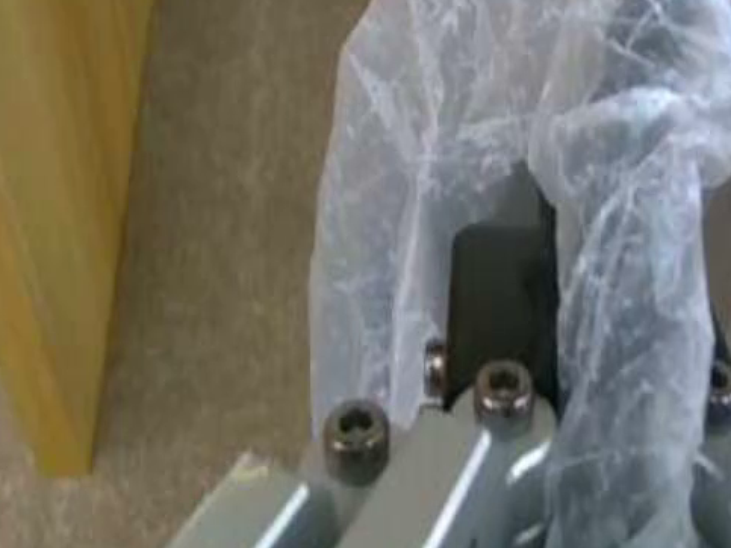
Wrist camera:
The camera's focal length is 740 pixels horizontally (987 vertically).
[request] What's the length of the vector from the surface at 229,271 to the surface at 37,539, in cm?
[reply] 17.6 centimetres.
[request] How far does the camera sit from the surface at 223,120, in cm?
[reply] 63.8 centimetres.
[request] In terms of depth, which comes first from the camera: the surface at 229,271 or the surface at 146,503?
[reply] The surface at 146,503.
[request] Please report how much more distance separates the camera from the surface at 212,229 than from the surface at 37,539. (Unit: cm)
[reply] 10.9 centimetres.
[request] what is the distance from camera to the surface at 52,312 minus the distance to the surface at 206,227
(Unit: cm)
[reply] -16.7 centimetres.
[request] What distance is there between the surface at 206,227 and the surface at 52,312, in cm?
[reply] 17.7 centimetres.
